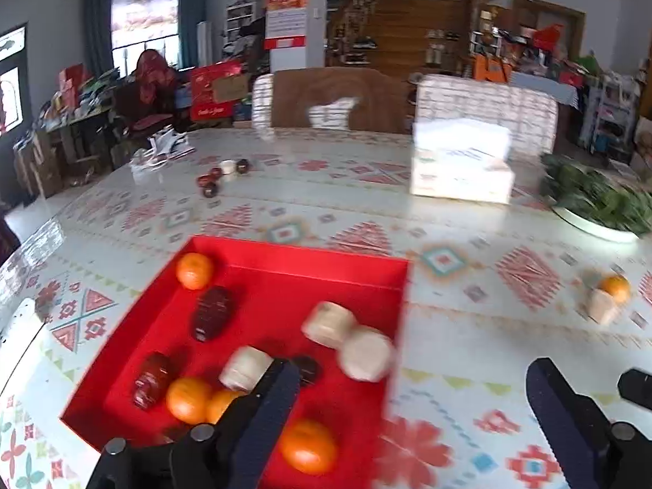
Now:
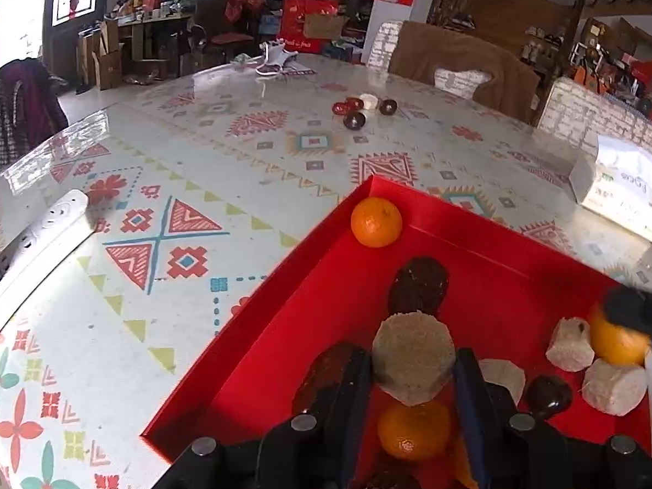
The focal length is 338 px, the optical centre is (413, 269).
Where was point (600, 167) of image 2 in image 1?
[420, 153]
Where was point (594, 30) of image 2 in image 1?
[485, 15]
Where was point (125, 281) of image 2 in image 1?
[63, 349]
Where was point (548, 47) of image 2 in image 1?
[450, 45]
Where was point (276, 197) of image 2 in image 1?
[147, 271]
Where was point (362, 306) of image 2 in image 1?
[184, 331]
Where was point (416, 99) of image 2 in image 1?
[278, 147]
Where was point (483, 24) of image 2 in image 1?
[384, 41]
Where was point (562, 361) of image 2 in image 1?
[322, 341]
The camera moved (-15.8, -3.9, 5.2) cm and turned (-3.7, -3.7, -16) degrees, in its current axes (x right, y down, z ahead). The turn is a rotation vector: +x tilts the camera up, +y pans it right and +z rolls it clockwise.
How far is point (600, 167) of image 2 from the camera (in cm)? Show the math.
In image 1: (420, 153)
Lens distortion: too large to triangulate
Estimated depth ≈ 37.9 cm
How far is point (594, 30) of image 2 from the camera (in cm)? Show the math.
In image 1: (485, 15)
Lens distortion: too large to triangulate
Estimated depth ≈ 198.1 cm
